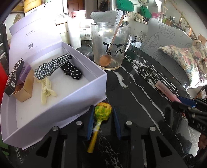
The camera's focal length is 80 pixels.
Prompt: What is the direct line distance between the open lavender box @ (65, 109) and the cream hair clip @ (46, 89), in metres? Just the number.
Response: 0.080

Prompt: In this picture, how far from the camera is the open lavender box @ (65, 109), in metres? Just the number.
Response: 0.085

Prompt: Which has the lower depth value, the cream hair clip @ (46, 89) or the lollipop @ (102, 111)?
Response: lollipop

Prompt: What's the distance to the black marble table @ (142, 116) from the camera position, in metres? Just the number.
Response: 0.122

